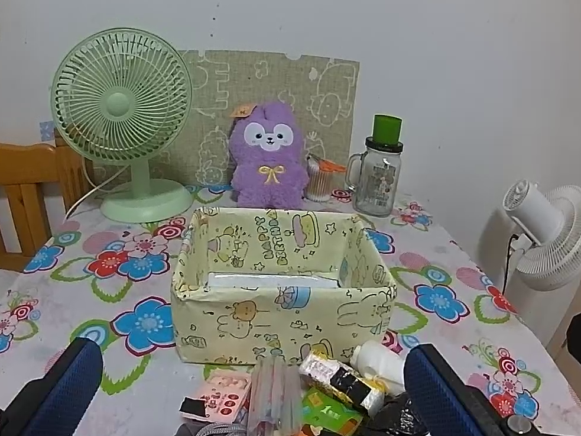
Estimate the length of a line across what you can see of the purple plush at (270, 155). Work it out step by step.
Real span ~ 13.2 cm
Opposite edges: (232, 158), (302, 153)
Apparent span = sqrt((302 - 232)**2 + (158 - 153)**2) = 70 px
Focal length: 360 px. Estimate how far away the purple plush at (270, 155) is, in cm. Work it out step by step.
Distance from the camera = focal length * real span / apparent span = 360 * 13.2 / 70 = 67.9 cm
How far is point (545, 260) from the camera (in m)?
0.66
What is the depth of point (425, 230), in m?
0.63
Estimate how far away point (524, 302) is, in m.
1.03
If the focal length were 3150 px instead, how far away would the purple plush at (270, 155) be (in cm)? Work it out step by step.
Distance from the camera = focal length * real span / apparent span = 3150 * 13.2 / 70 = 594.0 cm
